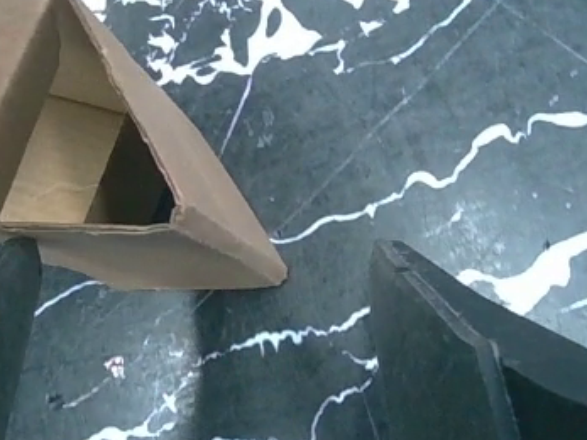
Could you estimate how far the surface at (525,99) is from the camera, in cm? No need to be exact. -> 20 centimeters
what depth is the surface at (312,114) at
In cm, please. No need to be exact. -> 21 centimeters
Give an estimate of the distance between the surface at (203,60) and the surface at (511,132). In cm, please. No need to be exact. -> 9 centimeters
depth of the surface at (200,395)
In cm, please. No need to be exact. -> 20 centimeters
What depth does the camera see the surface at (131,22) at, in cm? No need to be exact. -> 23 centimeters
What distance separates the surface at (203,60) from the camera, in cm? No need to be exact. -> 22 centimeters
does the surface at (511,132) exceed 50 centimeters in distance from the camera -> no
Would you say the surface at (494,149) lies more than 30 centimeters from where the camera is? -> no
